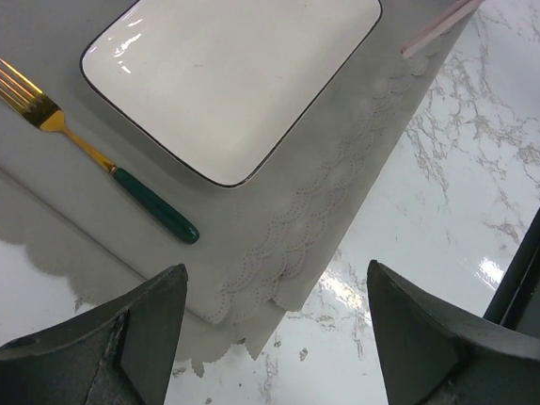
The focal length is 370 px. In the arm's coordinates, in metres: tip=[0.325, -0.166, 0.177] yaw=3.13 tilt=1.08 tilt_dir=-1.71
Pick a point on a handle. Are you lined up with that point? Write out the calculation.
Handle: at (154, 204)
Going straight down, the gripper lands at: (234, 284)
Offset right in the picture ≈ -0.065 m
Offset up in the picture ≈ 0.060 m
Picture right, in the arm's axes = (cos(yaw), sin(yaw)) = (cos(3.13), sin(3.13)) = (-1.000, 0.012)
Picture up, in the arm's axes = (-sin(yaw), cos(yaw)) = (-0.012, -1.000)
Move = offset right × picture right + offset up × picture up = -0.065 × (-1.000, 0.012) + 0.060 × (-0.012, -1.000) = (0.064, -0.061) m
Target = tip + move = (0.325, -0.166) + (0.064, -0.061) = (0.389, -0.227) m
Length of the move = √(0.064² + (-0.061)²) = 0.088 m
Lined up (within 0.02 m)? 0.088 ≥ 0.02, so no
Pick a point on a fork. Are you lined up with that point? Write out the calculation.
Fork: at (6, 80)
Going straight down, the gripper lands at: (234, 284)
Offset right in the picture ≈ -0.176 m
Offset up in the picture ≈ 0.149 m
Picture right, in the arm's axes = (cos(yaw), sin(yaw)) = (cos(3.13), sin(3.13)) = (-1.000, 0.012)
Picture up, in the arm's axes = (-sin(yaw), cos(yaw)) = (-0.012, -1.000)
Move = offset right × picture right + offset up × picture up = -0.176 × (-1.000, 0.012) + 0.149 × (-0.012, -1.000) = (0.174, -0.151) m
Target = tip + move = (0.325, -0.166) + (0.174, -0.151) = (0.499, -0.317) m
Length of the move = √(0.174² + (-0.151)²) = 0.230 m
Lined up (within 0.02 m)? 0.230 ≥ 0.02, so no
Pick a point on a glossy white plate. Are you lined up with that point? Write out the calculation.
Glossy white plate: at (214, 75)
Going straight down, the gripper lands at: (234, 284)
Offset right in the picture ≈ -0.022 m
Offset up in the picture ≈ 0.175 m
Picture right, in the arm's axes = (cos(yaw), sin(yaw)) = (cos(3.13), sin(3.13)) = (-1.000, 0.012)
Picture up, in the arm's axes = (-sin(yaw), cos(yaw)) = (-0.012, -1.000)
Move = offset right × picture right + offset up × picture up = -0.022 × (-1.000, 0.012) + 0.175 × (-0.012, -1.000) = (0.020, -0.175) m
Target = tip + move = (0.325, -0.166) + (0.020, -0.175) = (0.345, -0.341) m
Length of the move = √(0.020² + (-0.175)²) = 0.176 m
Lined up (within 0.02 m)? 0.176 ≥ 0.02, so no
